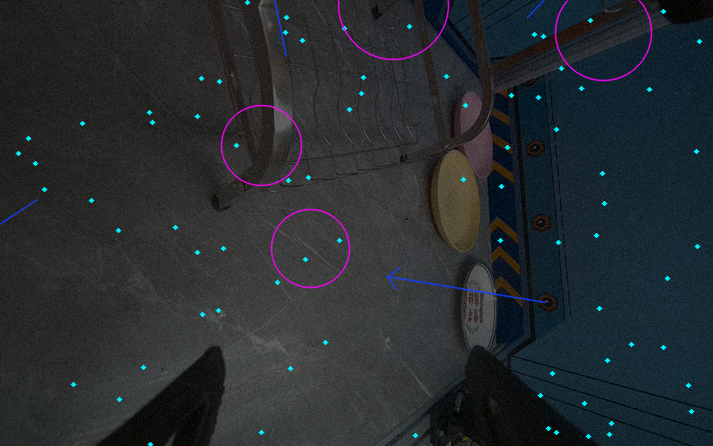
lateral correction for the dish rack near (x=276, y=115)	left
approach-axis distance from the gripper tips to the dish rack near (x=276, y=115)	0.066m
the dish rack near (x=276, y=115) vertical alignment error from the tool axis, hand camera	up: 0.075m
